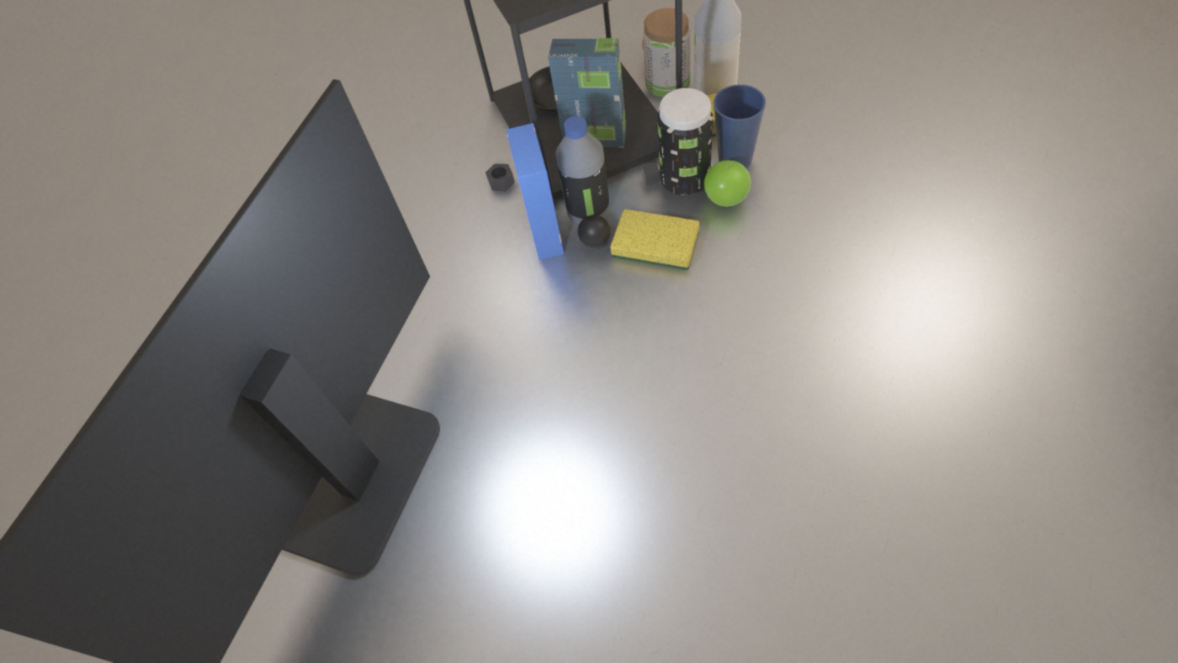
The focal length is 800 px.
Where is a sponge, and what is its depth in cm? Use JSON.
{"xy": [655, 239], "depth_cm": 114.1}
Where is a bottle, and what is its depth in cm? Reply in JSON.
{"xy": [582, 172], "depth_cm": 110.2}
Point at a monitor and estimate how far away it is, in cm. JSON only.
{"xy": [237, 423], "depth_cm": 77.8}
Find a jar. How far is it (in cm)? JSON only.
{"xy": [665, 51], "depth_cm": 124.0}
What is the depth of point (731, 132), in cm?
114.8
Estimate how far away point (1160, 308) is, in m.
1.03
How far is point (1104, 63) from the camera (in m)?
1.26
